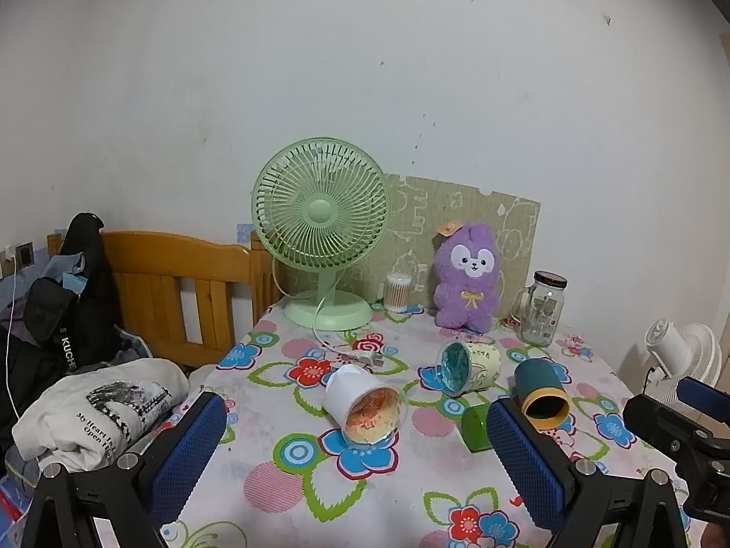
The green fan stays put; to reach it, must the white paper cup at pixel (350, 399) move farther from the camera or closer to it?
farther

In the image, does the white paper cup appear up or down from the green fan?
down

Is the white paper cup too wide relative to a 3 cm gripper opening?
yes

